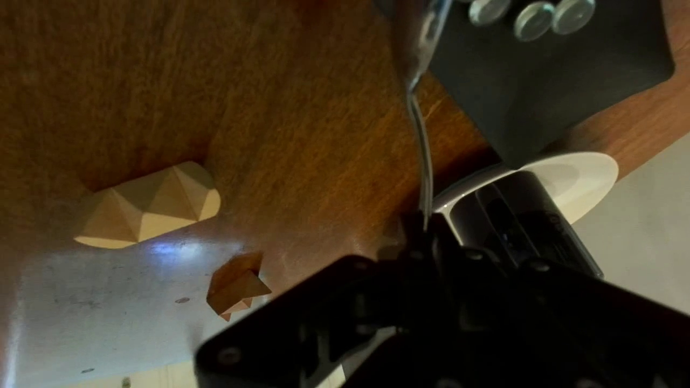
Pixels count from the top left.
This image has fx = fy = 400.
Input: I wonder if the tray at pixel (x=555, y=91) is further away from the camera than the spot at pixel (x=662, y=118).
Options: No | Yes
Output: No
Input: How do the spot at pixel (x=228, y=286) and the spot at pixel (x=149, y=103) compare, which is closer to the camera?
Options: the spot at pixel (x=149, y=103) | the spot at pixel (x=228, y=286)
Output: the spot at pixel (x=149, y=103)
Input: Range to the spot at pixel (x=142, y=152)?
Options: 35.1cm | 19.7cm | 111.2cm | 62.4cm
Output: 19.7cm
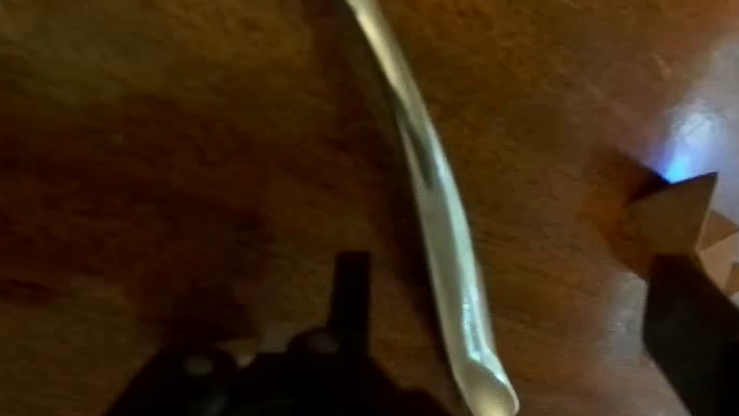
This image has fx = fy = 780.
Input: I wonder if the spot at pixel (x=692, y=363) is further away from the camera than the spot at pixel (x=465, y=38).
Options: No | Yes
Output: No
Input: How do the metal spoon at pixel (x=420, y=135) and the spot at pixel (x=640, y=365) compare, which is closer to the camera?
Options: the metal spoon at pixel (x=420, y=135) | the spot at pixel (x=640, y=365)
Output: the metal spoon at pixel (x=420, y=135)
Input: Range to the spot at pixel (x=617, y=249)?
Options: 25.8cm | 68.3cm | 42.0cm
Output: 25.8cm
